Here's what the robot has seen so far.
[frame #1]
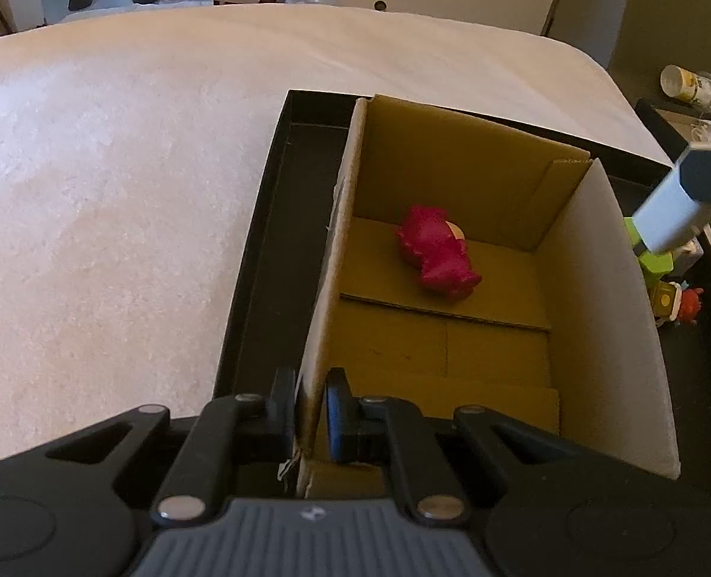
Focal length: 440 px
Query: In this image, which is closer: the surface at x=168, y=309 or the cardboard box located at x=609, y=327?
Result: The cardboard box located at x=609, y=327
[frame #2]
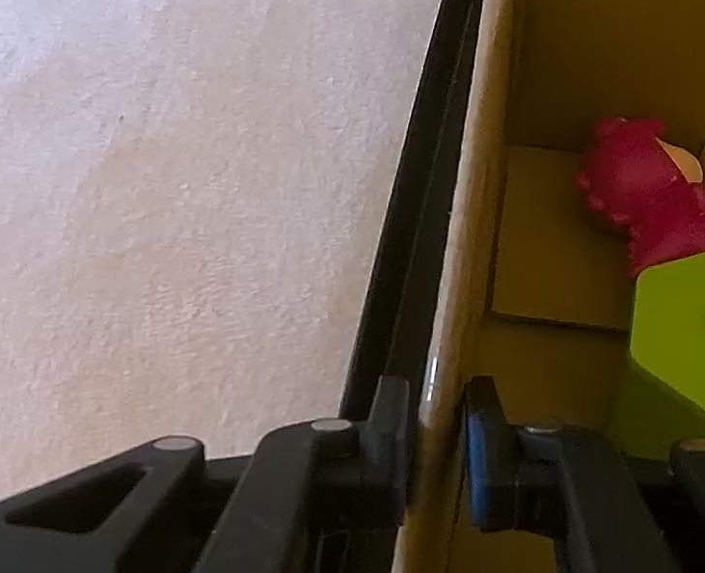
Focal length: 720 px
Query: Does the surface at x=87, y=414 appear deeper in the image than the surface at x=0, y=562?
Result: Yes
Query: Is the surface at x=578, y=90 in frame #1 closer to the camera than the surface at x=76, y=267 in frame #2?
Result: No
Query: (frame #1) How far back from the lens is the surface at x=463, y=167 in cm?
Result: 24.8cm
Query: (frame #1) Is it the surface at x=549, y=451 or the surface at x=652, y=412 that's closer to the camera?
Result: The surface at x=549, y=451
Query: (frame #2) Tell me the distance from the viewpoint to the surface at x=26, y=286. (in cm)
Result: 27.7cm
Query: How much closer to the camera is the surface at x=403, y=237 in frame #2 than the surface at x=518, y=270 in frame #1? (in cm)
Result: 4.5cm
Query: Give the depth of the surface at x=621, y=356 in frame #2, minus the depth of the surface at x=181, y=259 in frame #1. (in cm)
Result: -5.0cm
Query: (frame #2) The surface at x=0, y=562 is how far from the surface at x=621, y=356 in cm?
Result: 19.1cm
